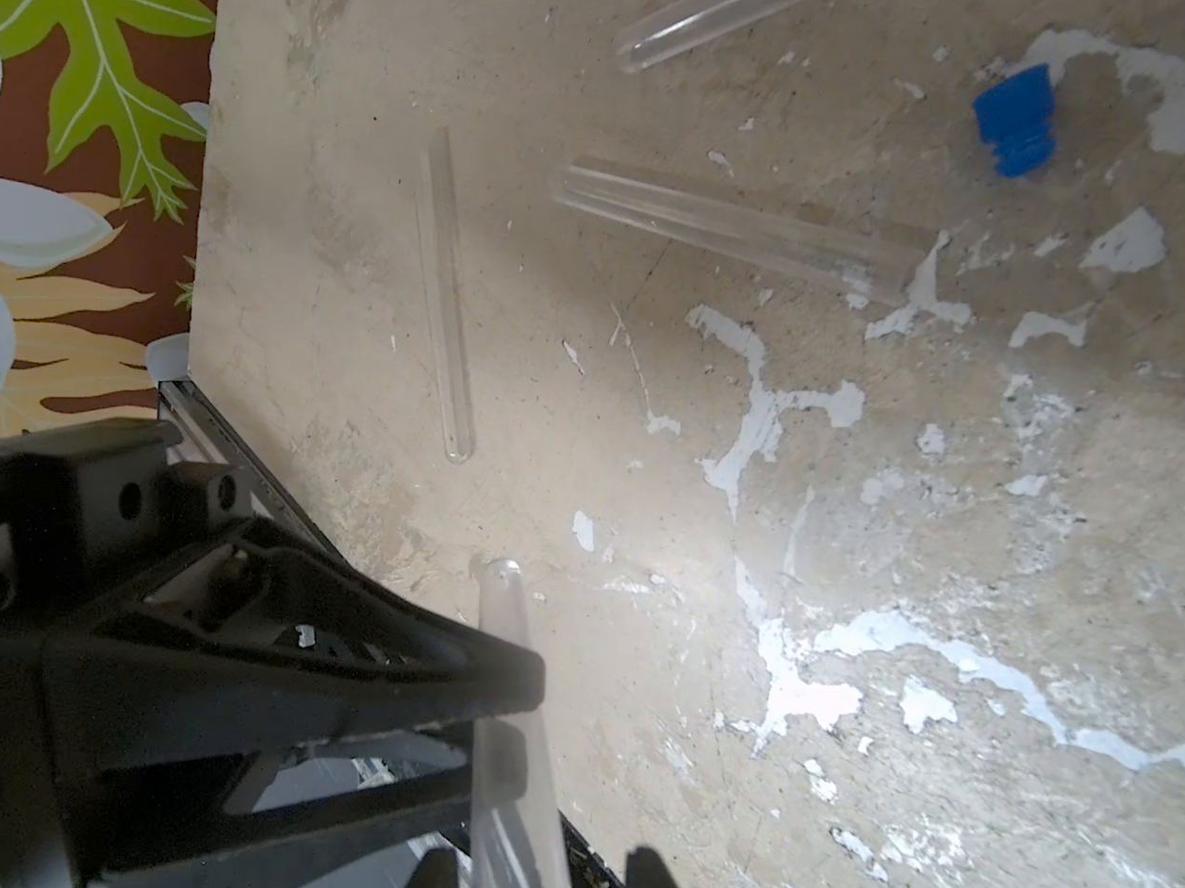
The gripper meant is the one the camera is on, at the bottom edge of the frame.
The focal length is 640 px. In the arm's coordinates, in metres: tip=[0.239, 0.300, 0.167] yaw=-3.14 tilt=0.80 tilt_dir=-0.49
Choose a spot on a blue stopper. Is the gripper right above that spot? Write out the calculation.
Blue stopper: at (1013, 108)
Spot straight below the gripper: (539, 886)
Error right in the picture ≈ 0.032 m
Error up in the picture ≈ 0.141 m
Picture right, in the arm's axes = (cos(yaw), sin(yaw)) = (cos(-3.14), sin(-3.14)) = (-1.000, -0.002)
Picture up, in the arm's axes = (-sin(yaw), cos(yaw)) = (0.002, -1.000)
Move = error right × picture right + error up × picture up = 0.032 × (-1.000, -0.002) + 0.141 × (0.002, -1.000) = (-0.032, -0.141) m
Target = tip + move = (0.239, 0.300) + (-0.032, -0.141) = (0.207, 0.159) m
Distance to move = √((-0.032)² + (-0.141)²) = 0.145 m
Lined up (within 0.02 m)? 0.145 ≥ 0.02, so no
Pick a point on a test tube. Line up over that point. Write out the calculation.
Test tube: at (850, 261)
Spot straight below the gripper: (539, 886)
Error right in the picture ≈ -0.009 m (as if seen from straight overhead; perspective puts the point's pixel right of the landing spot)
Error up in the picture ≈ 0.116 m
Picture right, in the arm's axes = (cos(yaw), sin(yaw)) = (cos(-3.14), sin(-3.14)) = (-1.000, -0.002)
Picture up, in the arm's axes = (-sin(yaw), cos(yaw)) = (0.002, -1.000)
Move = error right × picture right + error up × picture up = -0.009 × (-1.000, -0.002) + 0.116 × (0.002, -1.000) = (0.009, -0.116) m
Target = tip + move = (0.239, 0.300) + (0.009, -0.116) = (0.248, 0.184) m
Distance to move = √(0.009² + (-0.116)²) = 0.116 m
Already lined up (within 0.02 m)? 0.116 ≥ 0.02, so no
